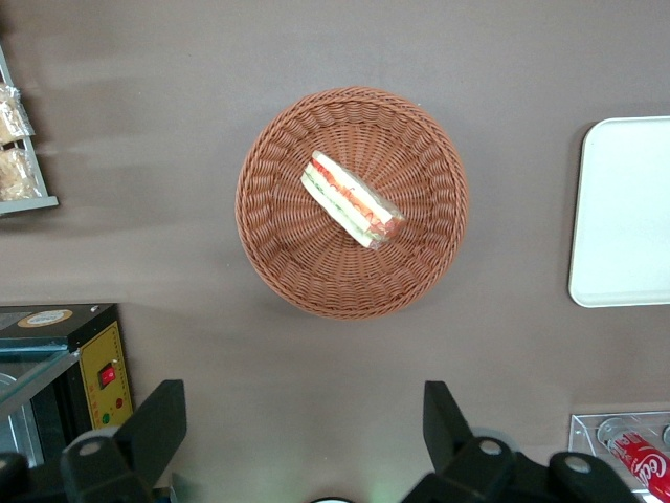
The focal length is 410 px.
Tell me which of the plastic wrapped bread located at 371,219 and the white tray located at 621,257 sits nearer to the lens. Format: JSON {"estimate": "plastic wrapped bread"}
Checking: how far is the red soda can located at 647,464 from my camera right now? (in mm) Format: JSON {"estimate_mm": 577}
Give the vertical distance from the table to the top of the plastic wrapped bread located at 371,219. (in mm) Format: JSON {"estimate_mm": 132}
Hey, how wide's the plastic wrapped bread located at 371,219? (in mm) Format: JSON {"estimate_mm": 53}
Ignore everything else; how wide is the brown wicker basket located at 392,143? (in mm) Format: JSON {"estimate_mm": 293}
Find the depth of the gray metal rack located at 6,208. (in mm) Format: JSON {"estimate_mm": 483}
